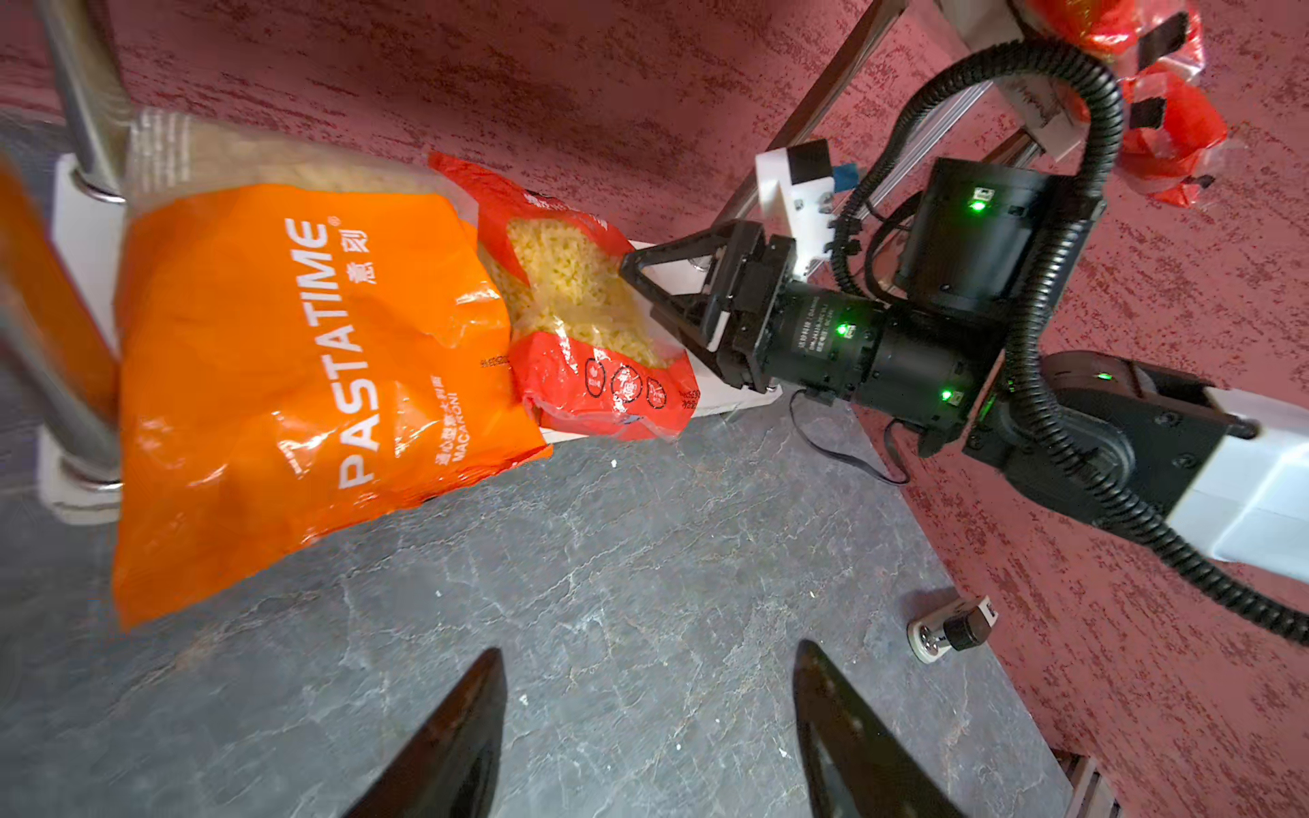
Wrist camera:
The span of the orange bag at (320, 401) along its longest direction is 21.2 cm.
